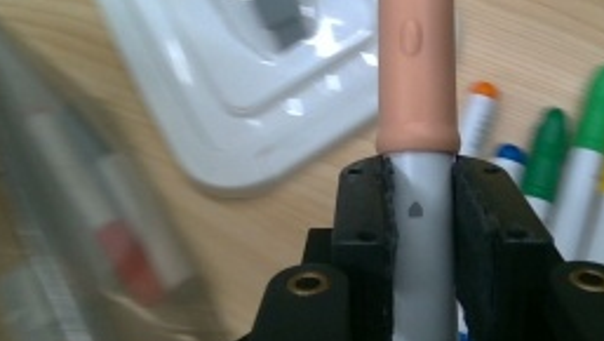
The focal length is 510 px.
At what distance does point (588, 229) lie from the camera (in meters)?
0.21

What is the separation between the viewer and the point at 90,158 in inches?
11.22

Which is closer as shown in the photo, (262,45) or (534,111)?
(534,111)

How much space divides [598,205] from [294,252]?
144 mm

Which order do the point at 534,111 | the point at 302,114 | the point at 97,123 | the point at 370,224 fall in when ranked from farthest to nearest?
the point at 97,123, the point at 302,114, the point at 534,111, the point at 370,224

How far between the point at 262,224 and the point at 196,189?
4.3 centimetres

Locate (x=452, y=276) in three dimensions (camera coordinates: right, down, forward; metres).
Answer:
(0.028, 0.020, 0.092)

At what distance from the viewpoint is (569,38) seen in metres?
0.25

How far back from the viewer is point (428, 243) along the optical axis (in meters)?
0.09

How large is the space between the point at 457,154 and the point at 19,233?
27.2cm

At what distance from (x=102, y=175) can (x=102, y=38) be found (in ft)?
0.33

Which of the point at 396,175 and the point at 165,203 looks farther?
the point at 165,203

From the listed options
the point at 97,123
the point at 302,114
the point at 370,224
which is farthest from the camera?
the point at 97,123

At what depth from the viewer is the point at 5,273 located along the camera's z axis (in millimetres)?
297

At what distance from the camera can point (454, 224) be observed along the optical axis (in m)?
0.10

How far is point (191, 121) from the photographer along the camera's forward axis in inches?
11.23

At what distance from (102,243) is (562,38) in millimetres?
255

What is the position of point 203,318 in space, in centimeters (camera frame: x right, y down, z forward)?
(-4.7, 7.2, 25.9)

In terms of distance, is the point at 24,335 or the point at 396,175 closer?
the point at 396,175

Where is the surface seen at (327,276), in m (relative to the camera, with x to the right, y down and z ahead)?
(0.004, 0.015, 0.073)

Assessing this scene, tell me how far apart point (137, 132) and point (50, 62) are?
3.31 inches

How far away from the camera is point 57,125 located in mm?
297

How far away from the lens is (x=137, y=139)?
0.992 feet
